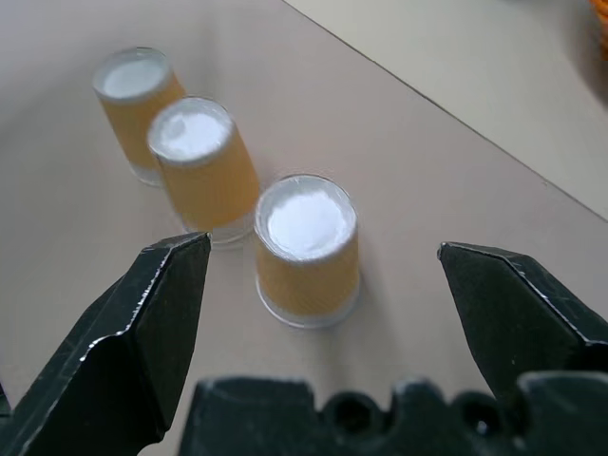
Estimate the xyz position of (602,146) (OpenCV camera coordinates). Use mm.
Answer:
(250, -65, 304)

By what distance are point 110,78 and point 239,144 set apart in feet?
0.333

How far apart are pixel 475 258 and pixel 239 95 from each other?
0.320 m

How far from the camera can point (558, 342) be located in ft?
0.202

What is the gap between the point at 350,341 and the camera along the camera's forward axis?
234mm

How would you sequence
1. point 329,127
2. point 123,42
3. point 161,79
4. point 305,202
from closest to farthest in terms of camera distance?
point 305,202
point 161,79
point 329,127
point 123,42

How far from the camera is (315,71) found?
373 millimetres

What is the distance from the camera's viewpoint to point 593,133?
31.2 centimetres

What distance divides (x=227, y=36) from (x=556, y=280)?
1.398ft

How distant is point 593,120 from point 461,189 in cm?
14.5

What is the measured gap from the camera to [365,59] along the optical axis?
380 mm

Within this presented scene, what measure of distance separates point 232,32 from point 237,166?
248mm

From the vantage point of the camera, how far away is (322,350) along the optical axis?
0.233 metres

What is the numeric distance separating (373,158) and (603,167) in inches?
7.10

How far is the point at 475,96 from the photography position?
34.3 cm

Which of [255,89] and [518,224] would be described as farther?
[255,89]

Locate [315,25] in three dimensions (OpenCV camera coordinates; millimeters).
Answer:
(19, -224, 416)

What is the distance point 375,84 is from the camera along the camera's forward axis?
35.9 centimetres

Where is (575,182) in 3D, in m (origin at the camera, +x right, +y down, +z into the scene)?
(0.215, -0.034, 0.288)

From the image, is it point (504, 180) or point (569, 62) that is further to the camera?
point (569, 62)

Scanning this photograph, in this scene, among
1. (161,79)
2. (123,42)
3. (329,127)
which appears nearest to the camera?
(161,79)

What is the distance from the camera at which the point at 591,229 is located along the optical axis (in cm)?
26.7

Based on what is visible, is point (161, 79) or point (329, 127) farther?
point (329, 127)
